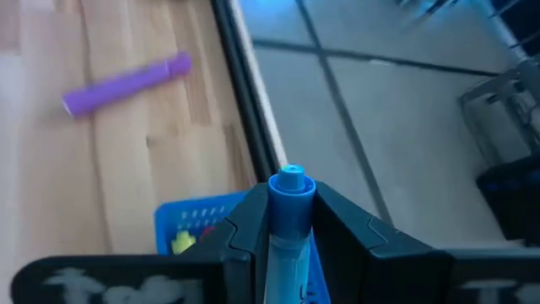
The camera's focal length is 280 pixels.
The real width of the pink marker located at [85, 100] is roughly 0.8 inches.
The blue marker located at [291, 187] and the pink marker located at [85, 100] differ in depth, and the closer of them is the blue marker.
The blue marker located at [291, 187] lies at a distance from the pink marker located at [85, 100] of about 8.1 inches.
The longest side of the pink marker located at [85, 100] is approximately 4.6 inches.
